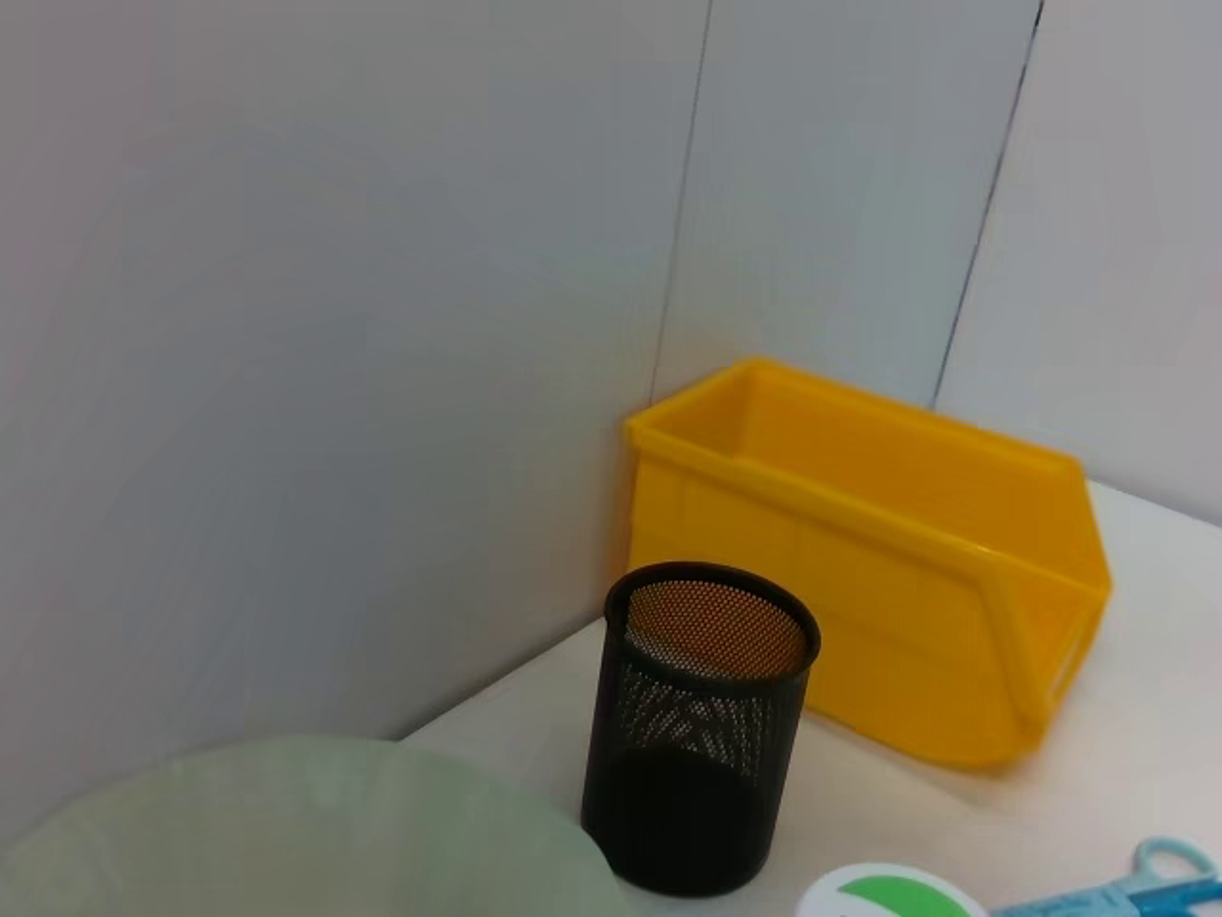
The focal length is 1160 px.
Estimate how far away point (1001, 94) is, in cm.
82.2
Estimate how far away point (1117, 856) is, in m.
0.507
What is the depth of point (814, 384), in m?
0.650
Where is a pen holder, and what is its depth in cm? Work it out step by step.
Location: (695, 747)
Edges: (597, 706), (789, 754)
Span in pixels = √((789 - 597)² + (754 - 706)²) = 198 px
True span ≈ 7.5 cm
Distance = focal length · true span / span in pixels = 1160 · 7.5 / 198 = 43.9 cm
